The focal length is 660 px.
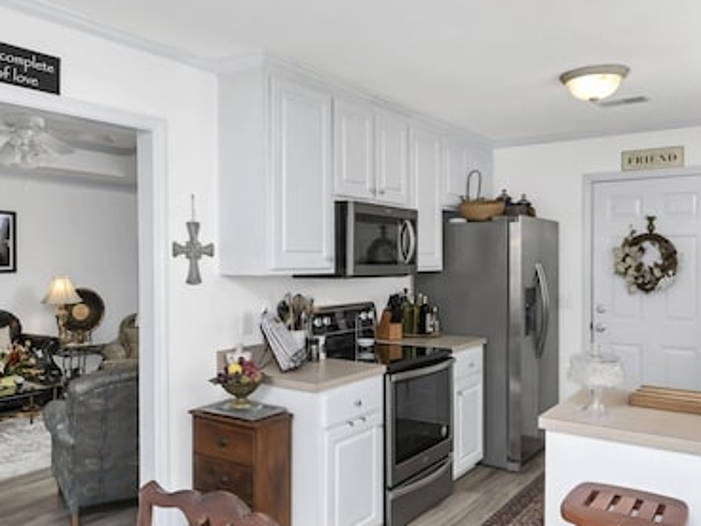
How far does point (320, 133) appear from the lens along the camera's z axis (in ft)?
11.4

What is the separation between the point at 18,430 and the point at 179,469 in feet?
10.5

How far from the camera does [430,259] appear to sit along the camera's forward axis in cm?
455

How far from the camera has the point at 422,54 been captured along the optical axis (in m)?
3.14

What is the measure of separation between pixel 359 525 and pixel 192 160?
1960 millimetres

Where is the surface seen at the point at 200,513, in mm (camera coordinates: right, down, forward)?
(-313, 523, 1358)

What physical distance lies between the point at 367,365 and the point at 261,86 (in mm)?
1496

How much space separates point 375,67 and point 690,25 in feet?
4.55

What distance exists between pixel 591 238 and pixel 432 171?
1.42 meters

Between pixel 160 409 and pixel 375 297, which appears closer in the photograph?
pixel 160 409

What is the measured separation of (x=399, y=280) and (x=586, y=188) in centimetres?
157

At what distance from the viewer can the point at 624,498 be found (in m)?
2.01

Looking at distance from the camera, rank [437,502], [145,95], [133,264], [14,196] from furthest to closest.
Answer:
1. [133,264]
2. [14,196]
3. [437,502]
4. [145,95]

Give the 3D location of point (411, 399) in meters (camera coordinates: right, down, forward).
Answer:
(0.33, 0.76, 3.65)

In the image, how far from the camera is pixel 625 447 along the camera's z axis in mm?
2175

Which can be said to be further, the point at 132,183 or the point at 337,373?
the point at 132,183

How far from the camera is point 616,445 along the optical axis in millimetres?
2194

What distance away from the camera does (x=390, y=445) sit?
3432mm

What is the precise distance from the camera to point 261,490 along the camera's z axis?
9.36 feet

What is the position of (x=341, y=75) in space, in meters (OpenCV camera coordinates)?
(-0.05, -0.97, 3.46)

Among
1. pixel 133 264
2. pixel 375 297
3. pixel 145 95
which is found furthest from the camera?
pixel 133 264

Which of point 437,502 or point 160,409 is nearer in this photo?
point 160,409

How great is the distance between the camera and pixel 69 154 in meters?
6.11
